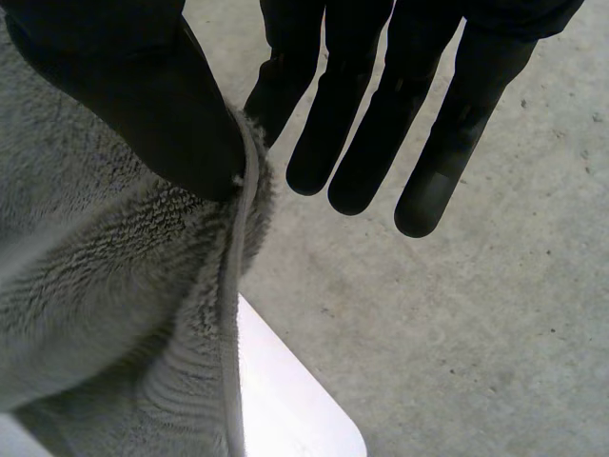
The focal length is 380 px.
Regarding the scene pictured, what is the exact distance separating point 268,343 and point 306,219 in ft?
0.779

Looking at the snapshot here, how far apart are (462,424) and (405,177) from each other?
0.457 meters

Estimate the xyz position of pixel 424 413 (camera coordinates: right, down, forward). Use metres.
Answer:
(0.228, 0.347, 0.687)

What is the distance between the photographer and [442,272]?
0.655 m

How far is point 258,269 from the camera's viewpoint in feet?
2.401

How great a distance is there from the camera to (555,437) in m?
0.639

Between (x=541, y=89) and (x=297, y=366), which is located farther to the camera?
(x=297, y=366)

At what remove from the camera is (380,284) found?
681 millimetres

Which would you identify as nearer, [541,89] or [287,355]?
[541,89]

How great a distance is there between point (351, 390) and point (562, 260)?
43.5 centimetres

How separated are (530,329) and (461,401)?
0.175 m

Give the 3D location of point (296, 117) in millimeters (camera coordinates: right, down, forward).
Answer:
(-9, -197, 684)

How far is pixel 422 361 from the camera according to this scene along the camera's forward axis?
2.224ft

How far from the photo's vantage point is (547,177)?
23.72 inches

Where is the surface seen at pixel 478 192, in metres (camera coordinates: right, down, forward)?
(0.298, -0.055, 0.628)

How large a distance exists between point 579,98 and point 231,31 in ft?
1.970

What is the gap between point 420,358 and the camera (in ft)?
2.227

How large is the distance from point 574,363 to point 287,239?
531 millimetres

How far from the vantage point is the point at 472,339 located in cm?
65.4

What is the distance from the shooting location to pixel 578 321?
2.012 feet
